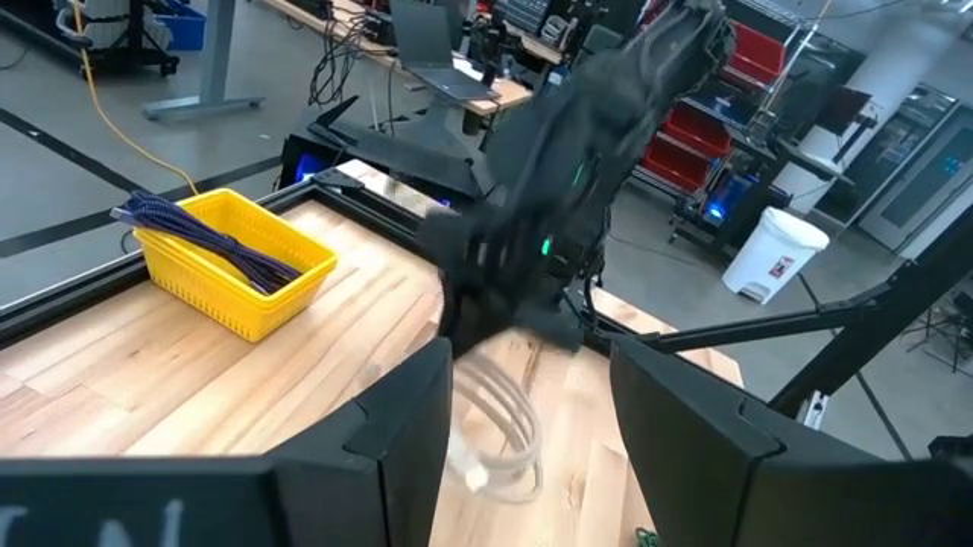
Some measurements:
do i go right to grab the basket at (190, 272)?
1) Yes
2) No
2)
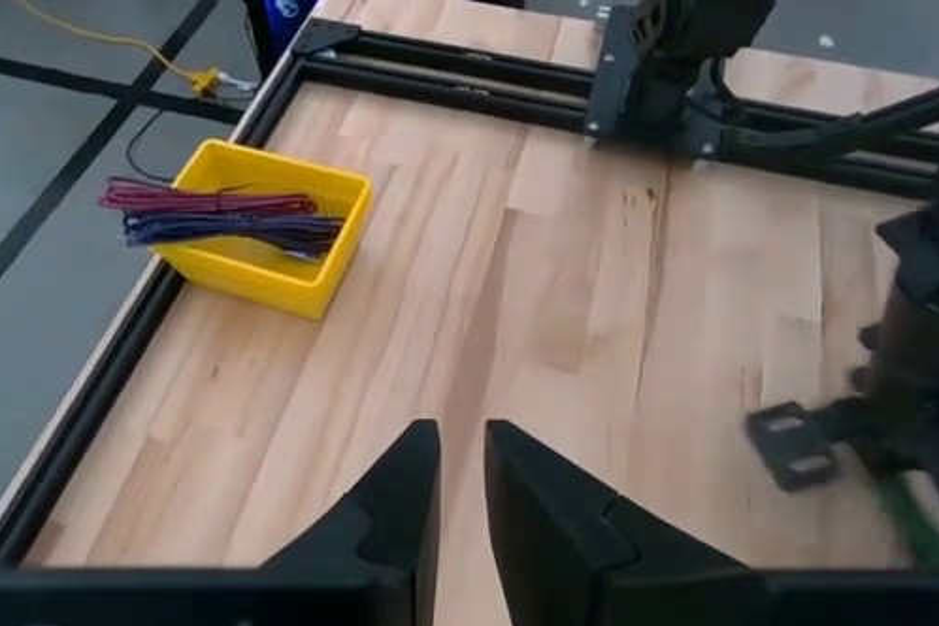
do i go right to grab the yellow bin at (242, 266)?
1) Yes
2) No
2)
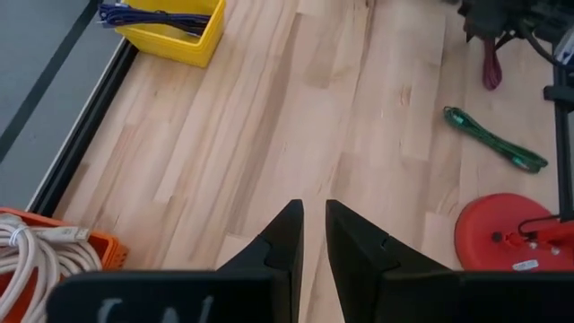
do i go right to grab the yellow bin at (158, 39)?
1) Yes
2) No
2)
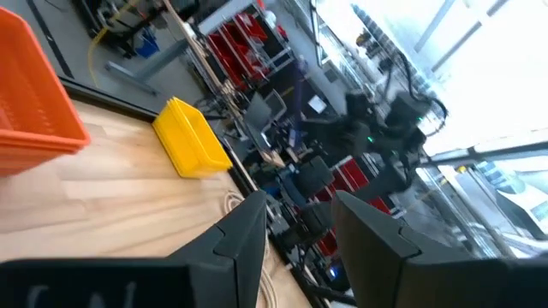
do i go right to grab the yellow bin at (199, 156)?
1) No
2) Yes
1)
